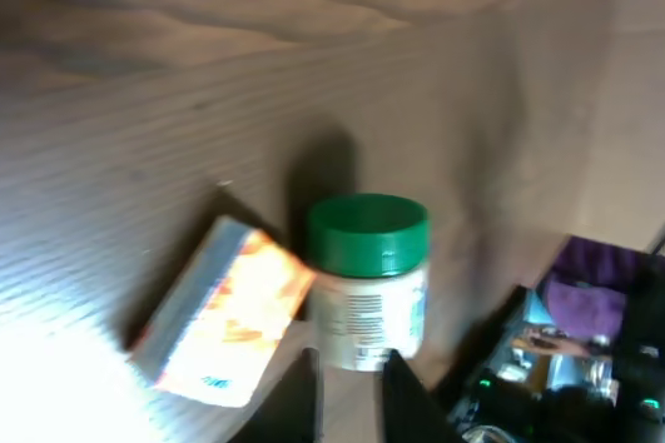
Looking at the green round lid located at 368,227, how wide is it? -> 6.2 centimetres
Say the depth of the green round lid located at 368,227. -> 19.9 centimetres
